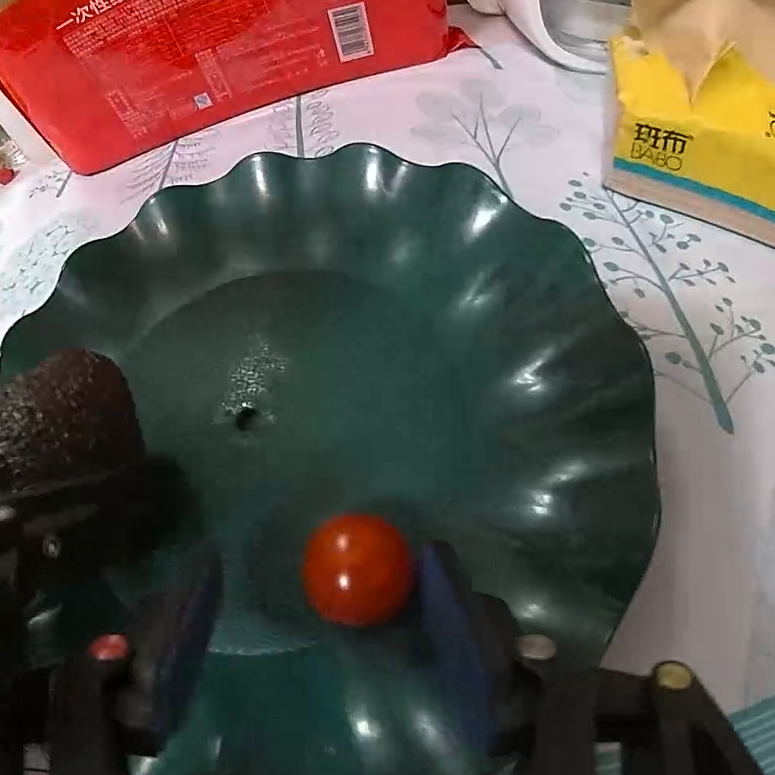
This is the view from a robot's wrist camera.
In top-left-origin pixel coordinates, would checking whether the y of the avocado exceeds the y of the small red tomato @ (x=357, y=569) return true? no
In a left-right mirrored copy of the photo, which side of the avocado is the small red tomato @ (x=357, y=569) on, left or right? left
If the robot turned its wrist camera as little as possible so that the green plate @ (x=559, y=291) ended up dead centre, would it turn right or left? right
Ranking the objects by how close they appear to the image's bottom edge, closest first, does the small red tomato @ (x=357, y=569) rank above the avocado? yes
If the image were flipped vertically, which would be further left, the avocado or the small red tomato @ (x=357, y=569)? the avocado
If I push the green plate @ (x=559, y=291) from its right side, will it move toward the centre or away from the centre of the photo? toward the centre
